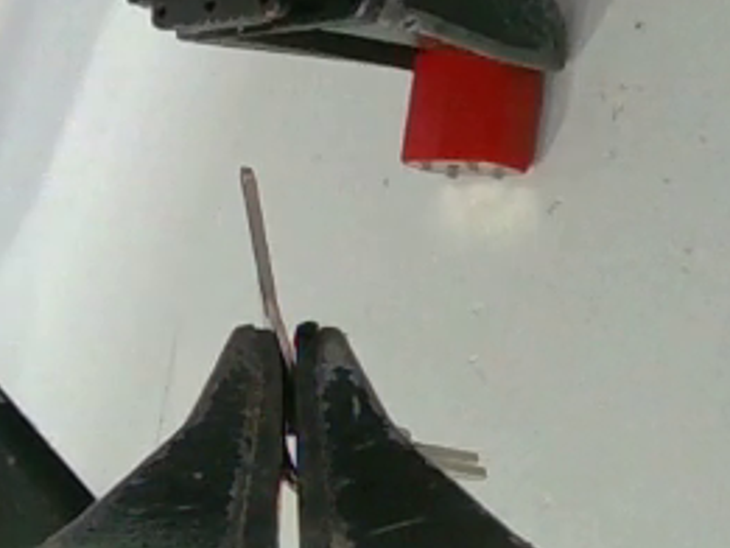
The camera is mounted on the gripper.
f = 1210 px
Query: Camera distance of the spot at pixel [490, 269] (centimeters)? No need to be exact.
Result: Approximately 32 centimeters.
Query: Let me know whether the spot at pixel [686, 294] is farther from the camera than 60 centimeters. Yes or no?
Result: No
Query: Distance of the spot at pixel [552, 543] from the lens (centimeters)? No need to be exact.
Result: Looks like 29 centimeters.
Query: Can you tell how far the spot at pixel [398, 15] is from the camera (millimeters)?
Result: It's about 249 millimeters away.
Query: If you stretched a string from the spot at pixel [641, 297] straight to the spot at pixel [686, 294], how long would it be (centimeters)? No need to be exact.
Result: That's roughly 1 centimeter.
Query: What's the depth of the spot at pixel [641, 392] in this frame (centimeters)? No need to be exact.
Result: Roughly 28 centimeters from the viewpoint.
